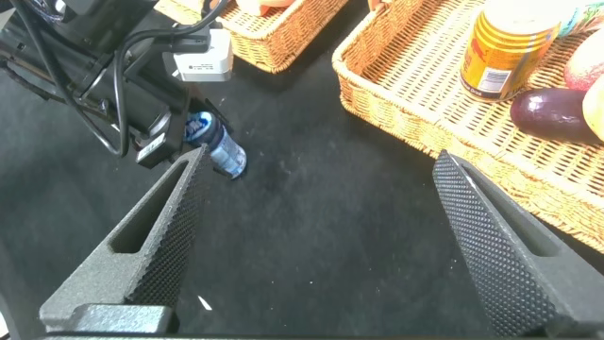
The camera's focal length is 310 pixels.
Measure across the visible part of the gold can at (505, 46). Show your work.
Real span: about 6.7 cm
Edge pixels: (474, 25), (535, 66)
Span in the image = sqrt((535 - 474)^2 + (66 - 25)^2) = 73 px
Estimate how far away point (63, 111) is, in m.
0.52
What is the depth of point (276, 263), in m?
0.32
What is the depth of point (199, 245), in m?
0.35
